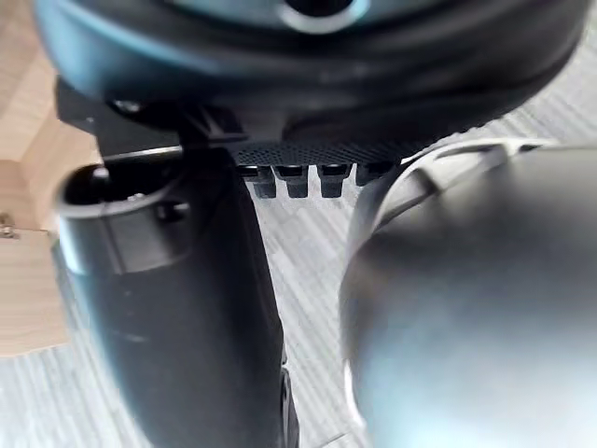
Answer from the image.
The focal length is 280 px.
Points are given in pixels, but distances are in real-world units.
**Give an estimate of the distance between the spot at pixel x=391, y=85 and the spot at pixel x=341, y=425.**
around 69.2 centimeters

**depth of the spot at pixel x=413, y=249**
around 12.8 centimeters

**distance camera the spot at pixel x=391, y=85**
around 4.9 centimeters

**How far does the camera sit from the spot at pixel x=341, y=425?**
around 58.3 centimeters

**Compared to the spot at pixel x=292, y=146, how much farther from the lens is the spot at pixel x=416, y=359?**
around 3.3 centimeters

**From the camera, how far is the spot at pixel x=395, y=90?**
around 5.0 centimeters

